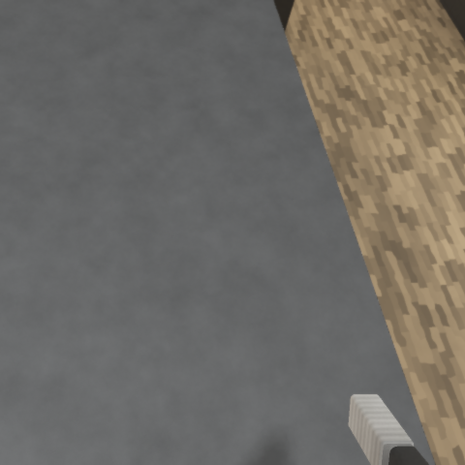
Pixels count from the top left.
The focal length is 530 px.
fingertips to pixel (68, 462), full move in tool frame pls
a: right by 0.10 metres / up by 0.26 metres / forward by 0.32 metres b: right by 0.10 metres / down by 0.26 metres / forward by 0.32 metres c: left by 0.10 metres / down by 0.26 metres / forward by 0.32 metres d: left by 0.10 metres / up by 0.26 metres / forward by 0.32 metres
c: left by 0.10 metres / down by 0.26 metres / forward by 0.32 metres
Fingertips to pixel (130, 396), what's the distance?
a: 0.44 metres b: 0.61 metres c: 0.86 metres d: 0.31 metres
a: 0.44 metres
